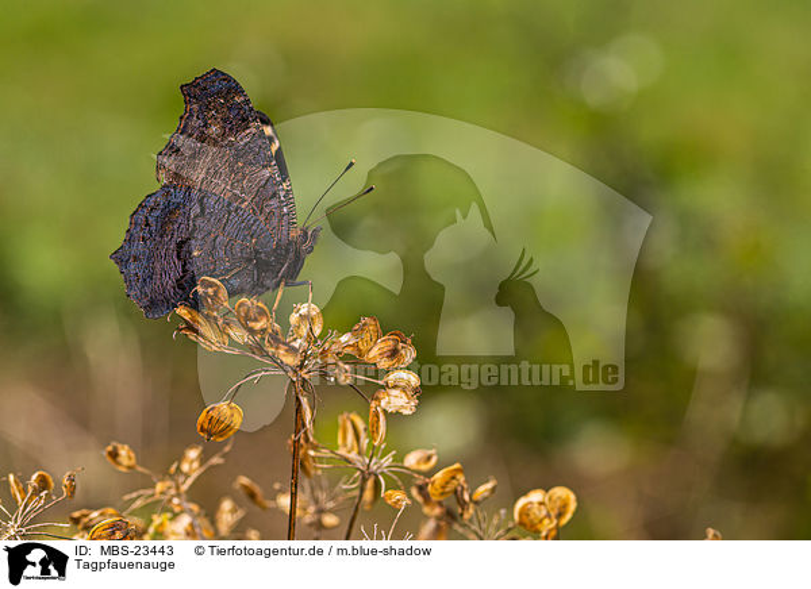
Does the width of the dried plant near (300, 368) exceed 2 cm?
yes
please estimate depth for the brown seed pod near (202, 328)
I need it in cm. Round it.
13
